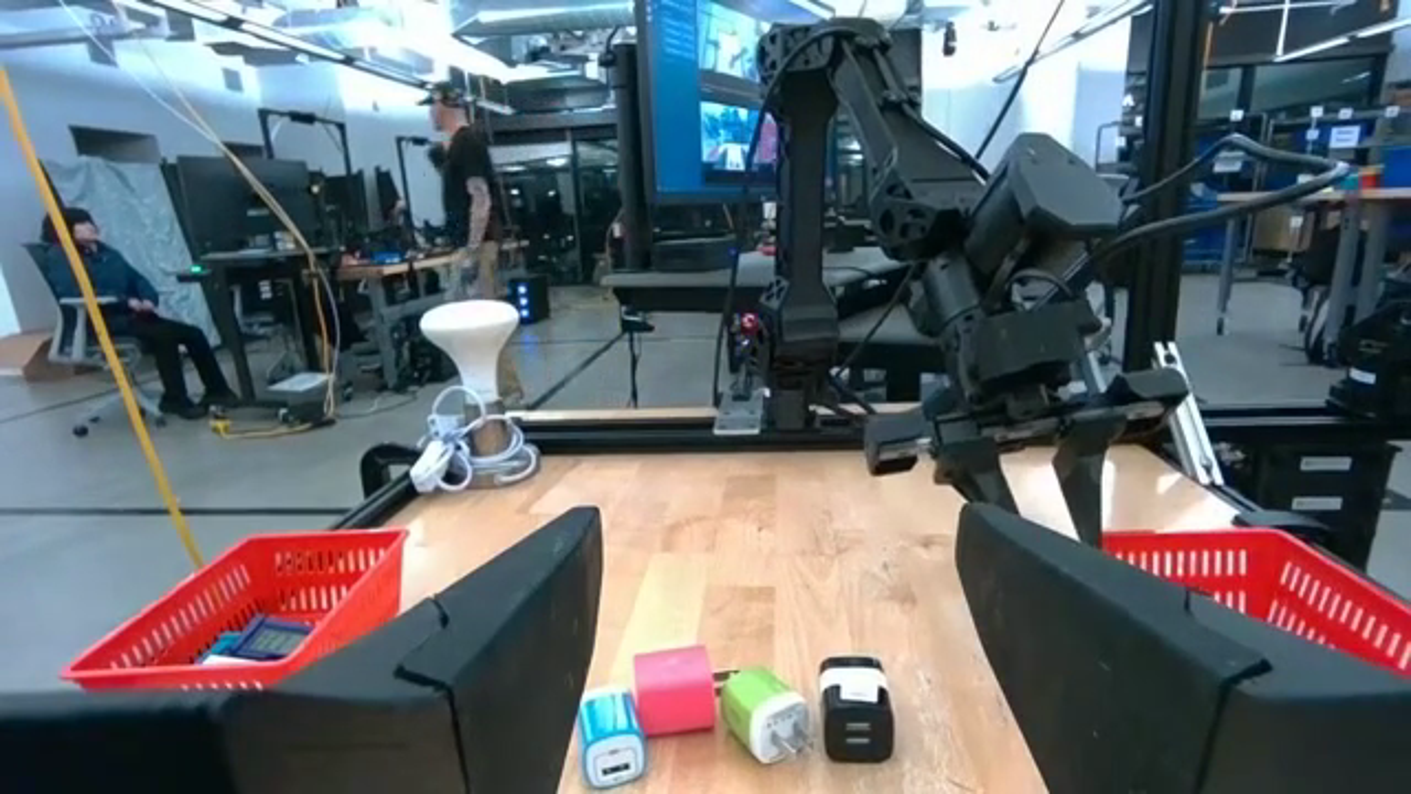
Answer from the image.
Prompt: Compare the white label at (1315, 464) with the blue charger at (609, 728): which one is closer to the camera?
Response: the blue charger

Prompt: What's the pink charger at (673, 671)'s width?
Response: 3.9 cm

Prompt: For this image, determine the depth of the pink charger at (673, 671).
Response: 37.0 cm

